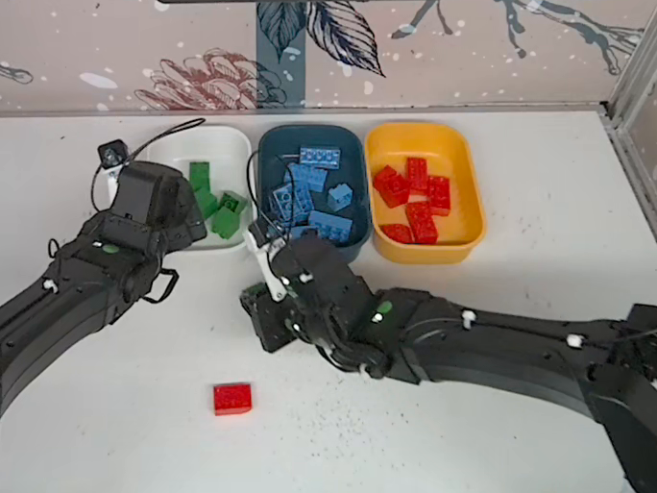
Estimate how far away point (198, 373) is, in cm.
91.9
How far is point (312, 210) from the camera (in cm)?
106.2
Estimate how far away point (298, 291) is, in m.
0.688
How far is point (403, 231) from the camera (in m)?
1.062
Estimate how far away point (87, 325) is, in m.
0.607
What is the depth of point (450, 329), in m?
0.595
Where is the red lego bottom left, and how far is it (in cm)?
(231, 399), 89.3 cm
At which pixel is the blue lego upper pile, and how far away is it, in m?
(330, 159), 1.150 m
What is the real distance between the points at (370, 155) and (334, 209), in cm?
10.4
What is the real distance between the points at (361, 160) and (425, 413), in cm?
38.3
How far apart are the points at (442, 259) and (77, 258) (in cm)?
59.3
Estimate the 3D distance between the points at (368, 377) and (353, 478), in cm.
26.9
